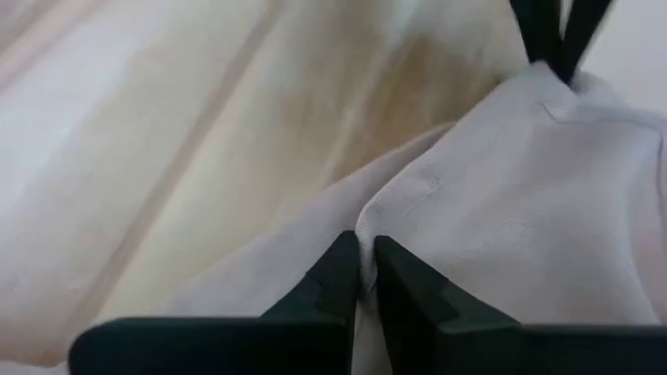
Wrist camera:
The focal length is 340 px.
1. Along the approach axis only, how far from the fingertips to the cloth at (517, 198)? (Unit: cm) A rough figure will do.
roughly 2 cm
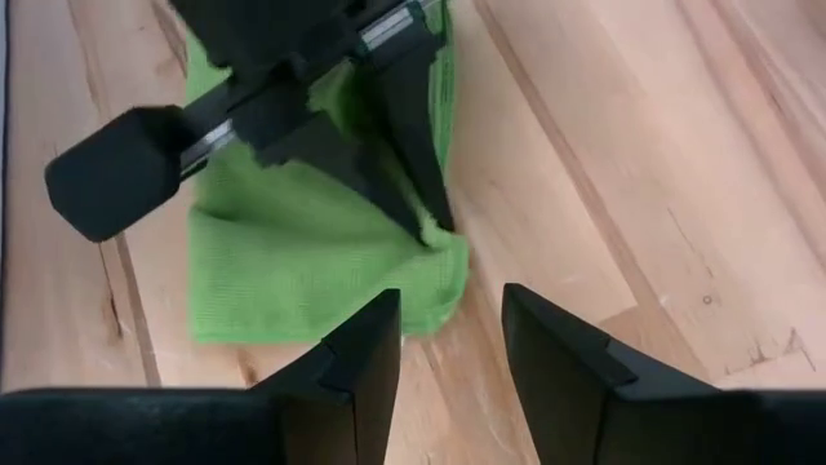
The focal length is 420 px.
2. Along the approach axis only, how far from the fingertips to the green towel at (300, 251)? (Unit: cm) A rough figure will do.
roughly 8 cm
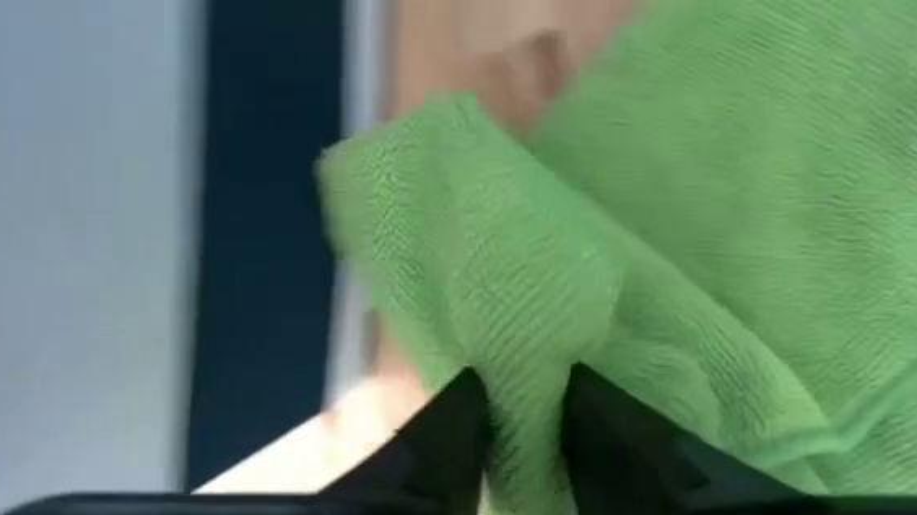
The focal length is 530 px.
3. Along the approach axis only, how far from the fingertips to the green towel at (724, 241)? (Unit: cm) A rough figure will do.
roughly 5 cm
